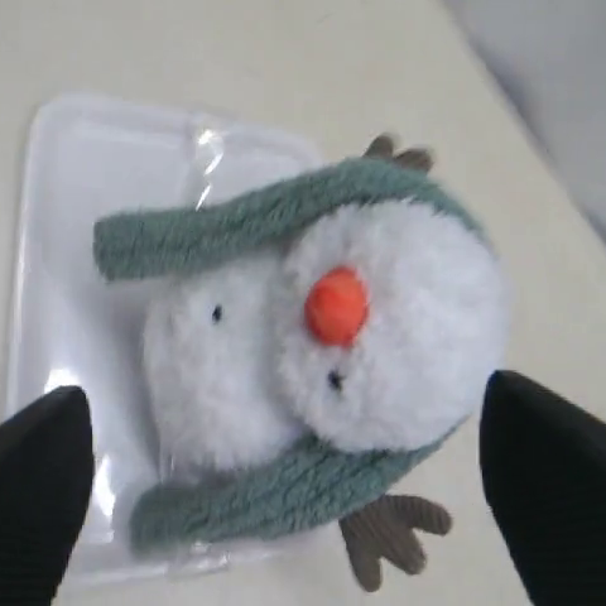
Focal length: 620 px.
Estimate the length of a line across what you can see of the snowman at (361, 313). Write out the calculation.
Real size ≈ 16.6 cm
Opposite edges: (146, 378), (501, 272)
Size in the image = sqrt((501 - 146)^2 + (378 - 272)^2) = 370 px
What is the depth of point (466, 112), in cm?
52.8
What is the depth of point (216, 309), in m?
0.282
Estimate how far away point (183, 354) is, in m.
0.285
